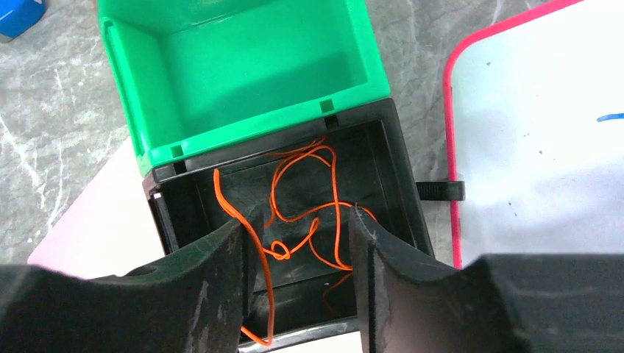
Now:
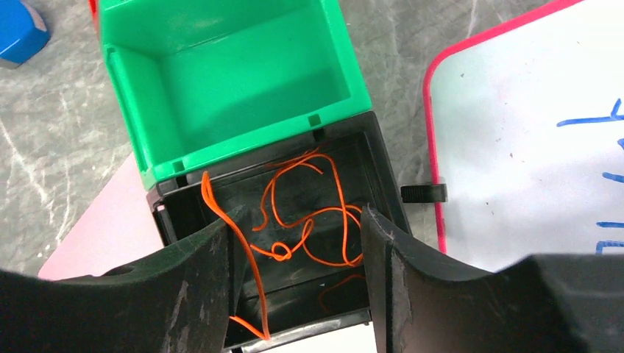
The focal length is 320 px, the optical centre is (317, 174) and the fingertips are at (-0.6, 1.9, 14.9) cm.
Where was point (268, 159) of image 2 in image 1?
[273, 147]
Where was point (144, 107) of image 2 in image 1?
[143, 87]
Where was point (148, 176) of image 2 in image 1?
[144, 161]
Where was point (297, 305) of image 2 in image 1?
[299, 304]
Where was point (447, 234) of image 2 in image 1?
[463, 235]
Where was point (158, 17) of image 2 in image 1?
out of view
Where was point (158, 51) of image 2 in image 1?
[160, 28]
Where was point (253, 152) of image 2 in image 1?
[258, 139]
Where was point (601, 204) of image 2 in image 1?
out of view
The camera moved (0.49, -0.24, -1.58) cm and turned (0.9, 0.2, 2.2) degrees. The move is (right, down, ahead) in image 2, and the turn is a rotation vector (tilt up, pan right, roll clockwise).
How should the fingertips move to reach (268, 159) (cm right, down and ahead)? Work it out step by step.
Match in image 1: (273, 147)
Lens distortion: small
Corrected for the turn = (273, 147) rotated by (-0.9, -0.2, -2.2) degrees = (271, 154)
Parallax in y = 154 − 159 = -5 px, too small to triangulate
Depth ≈ 19.3 cm
Right of the camera = (x − centre x) × depth ÷ focal length = (268 − 317) × 19.3 ÷ 320 = -3.0 cm
Down from the camera = (y − centre y) × depth ÷ focal length = (159 − 174) × 19.3 ÷ 320 = -0.9 cm
From the fingertips = (right, down, depth) − fingertips = (-3.0, -0.9, 19.3) − (-0.6, 1.9, 14.9) = (-2.4, -2.8, 4.4) cm
Between the fingers? no
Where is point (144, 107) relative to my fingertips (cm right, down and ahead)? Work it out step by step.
Match in image 1: (143, 87)
Lens distortion: small
Corrected for the turn = (143, 87) rotated by (-0.9, -0.2, -2.2) degrees = (139, 99)
Parallax in y = 99 − 107 = -8 px, too small to triangulate
Depth ≈ 24.2 cm
Right of the camera ≈ -13.2 cm
Down from the camera ≈ -5.2 cm
From the fingertips = (right, down, depth) − fingertips = (-13.2, -5.2, 24.2) − (-0.6, 1.9, 14.9) = (-12.6, -7.1, 9.3) cm
Between the fingers? no
